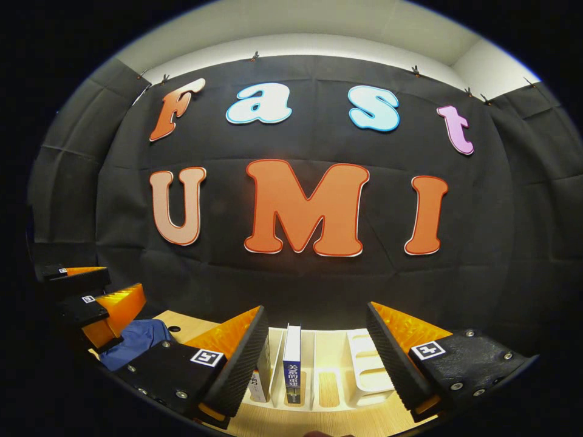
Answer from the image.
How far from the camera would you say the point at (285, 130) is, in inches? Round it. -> Its depth is about 24 inches.
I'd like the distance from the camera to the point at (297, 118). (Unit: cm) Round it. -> Somewhere near 61 centimetres.
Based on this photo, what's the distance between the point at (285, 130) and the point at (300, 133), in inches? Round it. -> Straight line: 2 inches.
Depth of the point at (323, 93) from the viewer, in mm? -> That's 597 millimetres.
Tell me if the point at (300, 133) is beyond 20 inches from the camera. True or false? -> True
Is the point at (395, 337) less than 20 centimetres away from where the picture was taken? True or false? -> True
